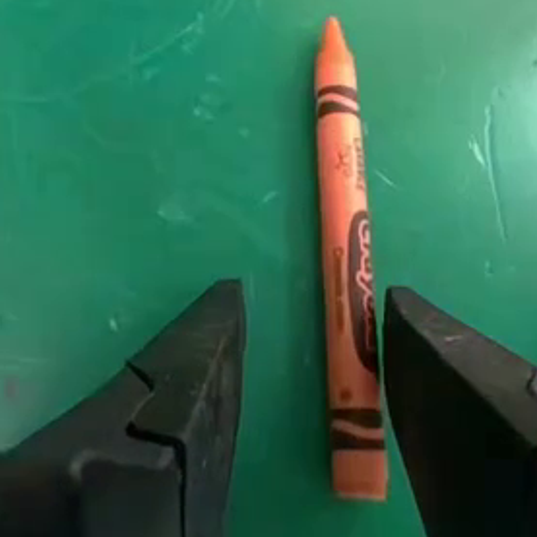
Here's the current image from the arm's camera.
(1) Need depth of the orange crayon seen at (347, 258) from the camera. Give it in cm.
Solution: 10.4 cm
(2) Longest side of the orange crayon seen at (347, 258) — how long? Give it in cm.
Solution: 8.5 cm
